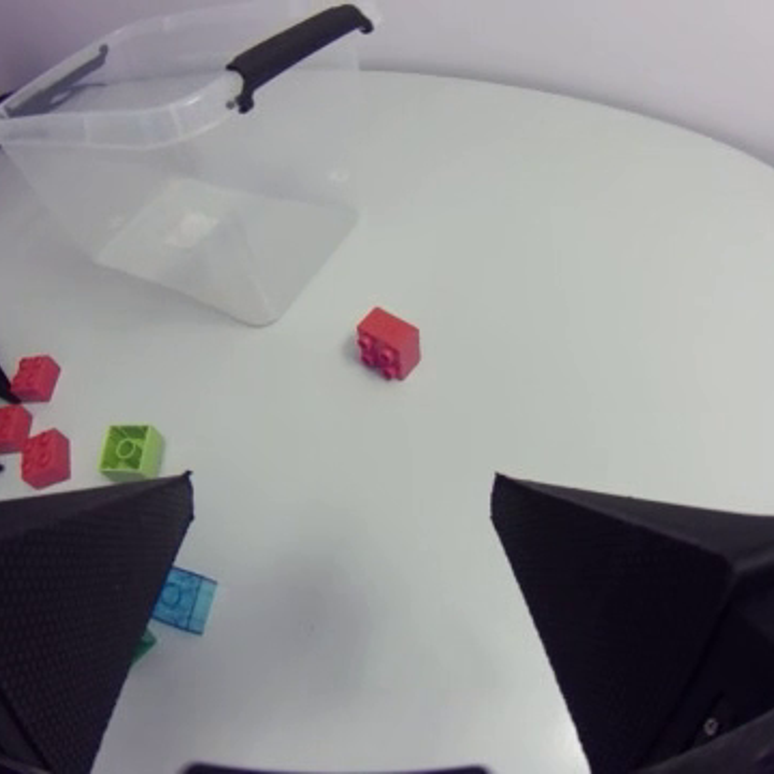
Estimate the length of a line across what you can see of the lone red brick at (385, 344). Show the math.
Real span ≈ 4.0 cm
Edges: (358, 331), (418, 361)
Span in pixels = √((418 - 358)² + (361 - 331)²) = 67 px
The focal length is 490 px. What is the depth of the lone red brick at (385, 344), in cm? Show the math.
Depth = focal length · real span / span in pixels = 490 · 4.0 / 67 = 29.3 cm
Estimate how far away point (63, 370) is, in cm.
34.3
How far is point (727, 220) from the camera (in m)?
0.34
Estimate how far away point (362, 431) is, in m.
0.28
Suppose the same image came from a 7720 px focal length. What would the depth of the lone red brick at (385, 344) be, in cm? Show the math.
Depth = focal length · real span / span in pixels = 7720 · 4.0 / 67 = 460.9 cm
